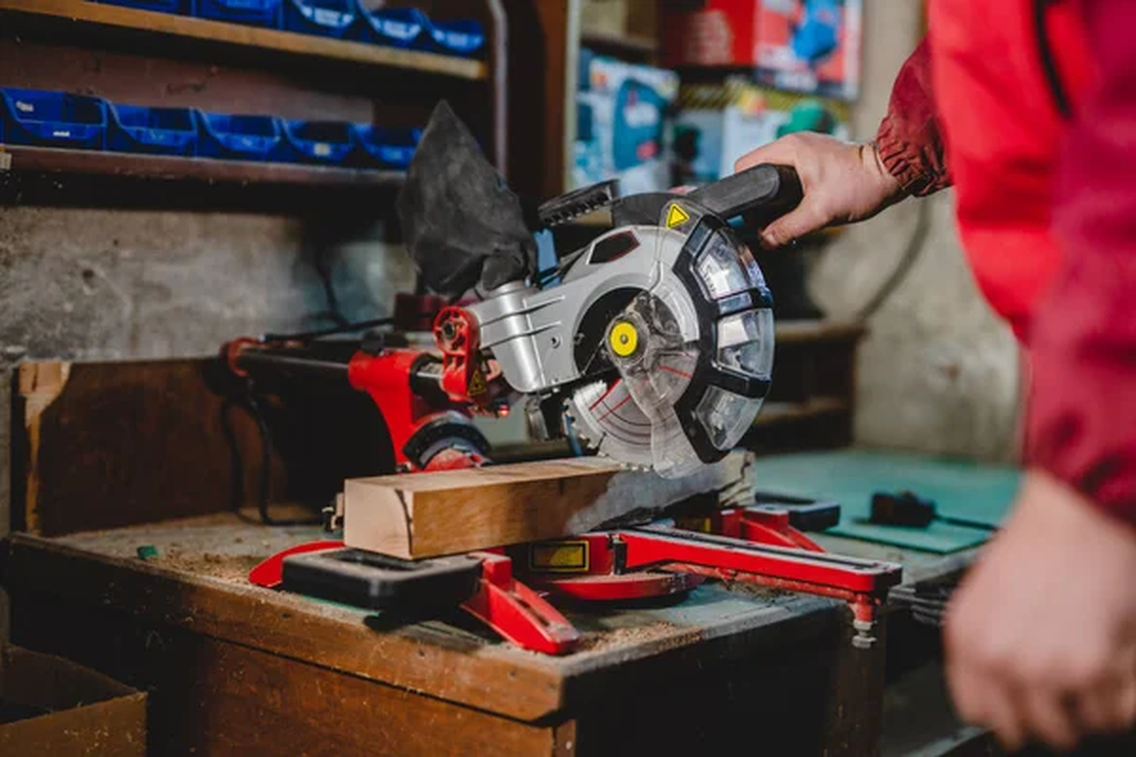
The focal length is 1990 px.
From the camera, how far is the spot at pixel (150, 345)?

Around 2.46 metres.

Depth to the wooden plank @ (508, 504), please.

Around 1.87 metres.

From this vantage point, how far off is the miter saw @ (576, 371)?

Around 1.90 metres.

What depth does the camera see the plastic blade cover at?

Around 1.86 metres.

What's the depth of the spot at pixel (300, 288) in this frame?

Around 2.63 metres.

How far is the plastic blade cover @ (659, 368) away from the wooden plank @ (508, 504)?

Around 0.19 metres.

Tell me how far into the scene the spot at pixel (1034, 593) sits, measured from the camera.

Around 1.20 metres.

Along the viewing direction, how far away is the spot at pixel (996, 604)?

Around 1.21 metres.

